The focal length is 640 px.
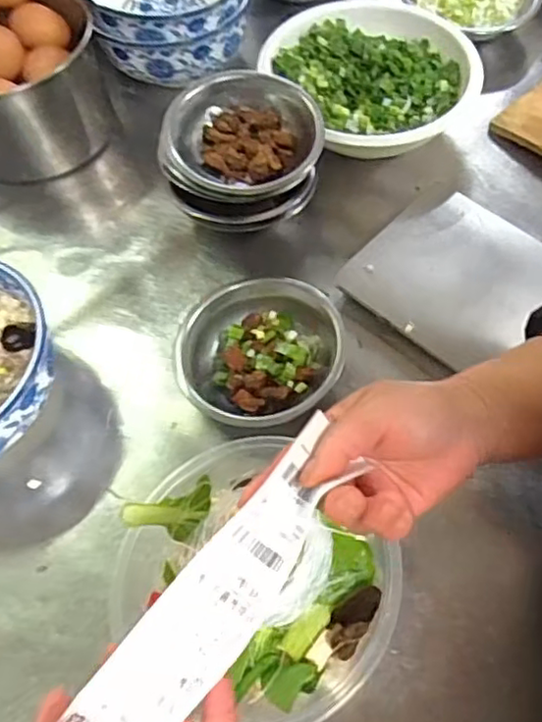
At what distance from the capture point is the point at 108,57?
690mm

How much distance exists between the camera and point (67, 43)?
2.188 ft

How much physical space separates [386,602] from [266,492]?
12.5 cm

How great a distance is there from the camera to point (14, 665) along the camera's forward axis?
468 millimetres

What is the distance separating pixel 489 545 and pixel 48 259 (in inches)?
18.13

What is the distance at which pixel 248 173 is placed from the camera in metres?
0.565

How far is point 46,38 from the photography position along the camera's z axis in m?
0.653

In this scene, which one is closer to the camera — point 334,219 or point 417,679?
point 417,679

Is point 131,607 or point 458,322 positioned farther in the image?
point 458,322

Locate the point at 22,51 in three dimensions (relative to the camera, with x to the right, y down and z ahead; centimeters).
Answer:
(-22.6, -29.1, 63.2)

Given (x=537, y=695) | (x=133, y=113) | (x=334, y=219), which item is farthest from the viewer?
(x=133, y=113)

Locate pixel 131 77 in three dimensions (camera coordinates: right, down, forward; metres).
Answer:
(-0.145, -0.306, 0.709)

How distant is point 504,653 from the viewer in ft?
1.391

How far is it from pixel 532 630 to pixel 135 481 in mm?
307

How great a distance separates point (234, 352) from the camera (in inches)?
21.15

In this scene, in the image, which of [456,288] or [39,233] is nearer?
[456,288]

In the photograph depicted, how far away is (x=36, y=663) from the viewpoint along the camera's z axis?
46.6 cm

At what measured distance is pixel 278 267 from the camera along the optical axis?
0.601 metres

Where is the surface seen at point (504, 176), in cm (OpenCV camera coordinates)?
(24.0, -19.0, 61.7)

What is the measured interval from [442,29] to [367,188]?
0.667ft

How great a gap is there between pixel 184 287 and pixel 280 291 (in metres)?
0.090

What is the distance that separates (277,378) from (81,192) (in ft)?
1.130

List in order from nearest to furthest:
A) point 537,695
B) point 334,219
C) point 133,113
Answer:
point 537,695, point 334,219, point 133,113
